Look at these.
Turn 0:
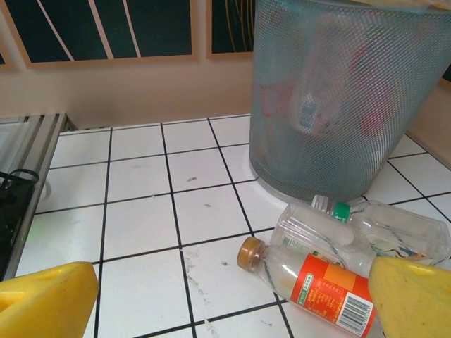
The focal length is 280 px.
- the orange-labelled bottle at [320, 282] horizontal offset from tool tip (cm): 9 right
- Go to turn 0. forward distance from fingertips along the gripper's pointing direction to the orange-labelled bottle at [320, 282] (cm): 13
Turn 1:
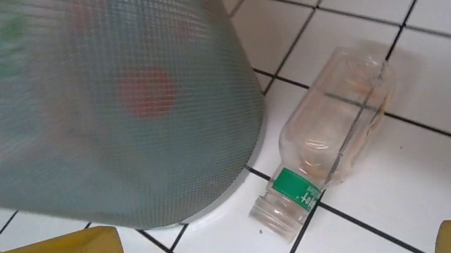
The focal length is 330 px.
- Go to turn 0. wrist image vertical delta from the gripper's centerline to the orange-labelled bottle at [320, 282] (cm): 15 down
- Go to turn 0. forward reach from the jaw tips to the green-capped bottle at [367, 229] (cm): 21
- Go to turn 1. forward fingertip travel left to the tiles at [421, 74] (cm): 23
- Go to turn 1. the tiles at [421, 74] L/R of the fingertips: right
